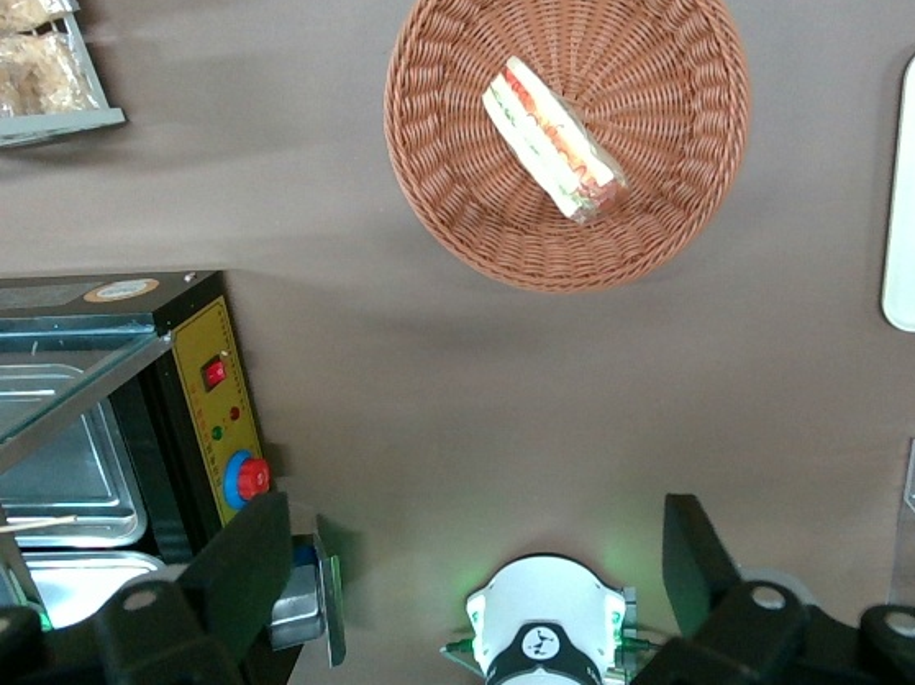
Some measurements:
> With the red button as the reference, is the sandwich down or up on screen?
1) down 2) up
2
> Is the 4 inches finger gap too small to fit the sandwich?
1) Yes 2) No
2
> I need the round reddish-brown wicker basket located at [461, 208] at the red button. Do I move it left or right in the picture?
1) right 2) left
2
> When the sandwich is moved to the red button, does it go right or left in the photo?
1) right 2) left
2
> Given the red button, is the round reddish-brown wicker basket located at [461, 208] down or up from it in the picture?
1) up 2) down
1
